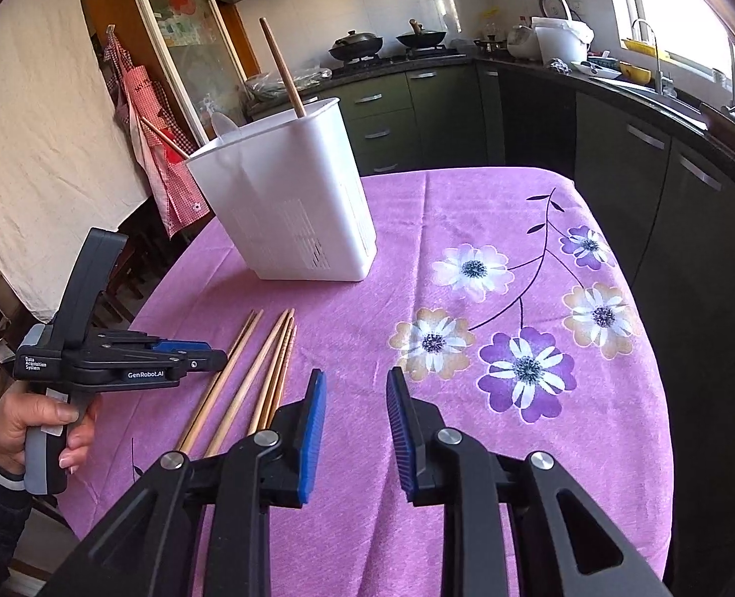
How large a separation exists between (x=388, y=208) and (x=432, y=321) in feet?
0.614

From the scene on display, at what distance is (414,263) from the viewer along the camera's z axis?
290mm

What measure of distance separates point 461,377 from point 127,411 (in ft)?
1.091

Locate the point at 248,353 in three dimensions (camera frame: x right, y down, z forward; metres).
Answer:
(-0.107, 0.050, 0.262)

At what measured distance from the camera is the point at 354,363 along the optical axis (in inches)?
9.02

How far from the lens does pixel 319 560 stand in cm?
13.3

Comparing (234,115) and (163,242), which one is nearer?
(234,115)

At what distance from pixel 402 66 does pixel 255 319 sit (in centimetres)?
162.3

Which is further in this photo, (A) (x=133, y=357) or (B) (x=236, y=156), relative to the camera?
(B) (x=236, y=156)

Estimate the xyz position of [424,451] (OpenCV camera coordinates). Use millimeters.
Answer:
(16, 42, 77)

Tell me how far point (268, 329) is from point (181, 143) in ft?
3.840

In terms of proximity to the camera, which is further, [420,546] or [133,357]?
[133,357]

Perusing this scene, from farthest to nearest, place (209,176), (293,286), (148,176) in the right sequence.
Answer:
1. (148,176)
2. (293,286)
3. (209,176)

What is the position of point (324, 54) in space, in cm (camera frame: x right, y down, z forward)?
(-25.5, -161.2, 155.4)

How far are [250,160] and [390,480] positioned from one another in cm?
24.2

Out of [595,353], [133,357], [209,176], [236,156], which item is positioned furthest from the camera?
[209,176]

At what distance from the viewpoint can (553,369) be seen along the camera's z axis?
18.2 centimetres

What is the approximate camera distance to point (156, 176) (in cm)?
97.6

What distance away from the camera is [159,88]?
2.683 ft

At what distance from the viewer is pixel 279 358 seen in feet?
0.800

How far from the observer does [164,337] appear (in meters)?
0.311

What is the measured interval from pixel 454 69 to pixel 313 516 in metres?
1.839

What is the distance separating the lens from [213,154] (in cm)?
20.8
